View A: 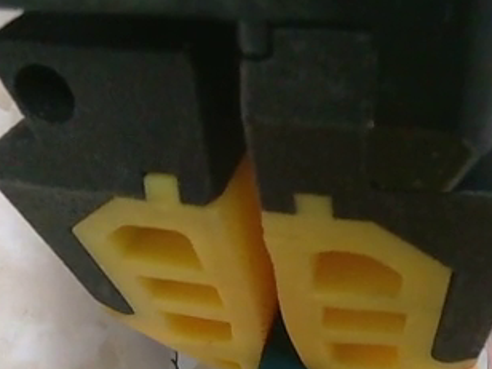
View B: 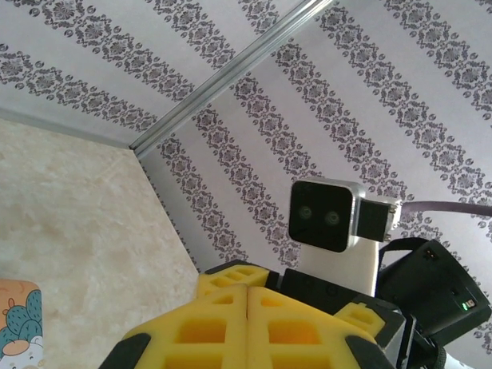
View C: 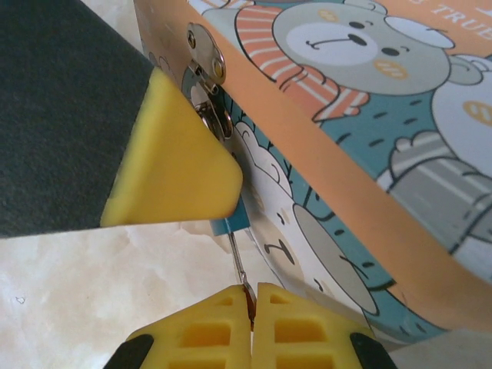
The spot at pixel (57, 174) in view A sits 6 centimeters from the camera.
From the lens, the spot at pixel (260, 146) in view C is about 8 centimeters away.
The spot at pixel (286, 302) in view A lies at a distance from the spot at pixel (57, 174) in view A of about 3 centimeters.
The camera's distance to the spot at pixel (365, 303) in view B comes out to 16 centimeters.
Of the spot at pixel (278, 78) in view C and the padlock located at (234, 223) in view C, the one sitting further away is the padlock located at (234, 223) in view C.
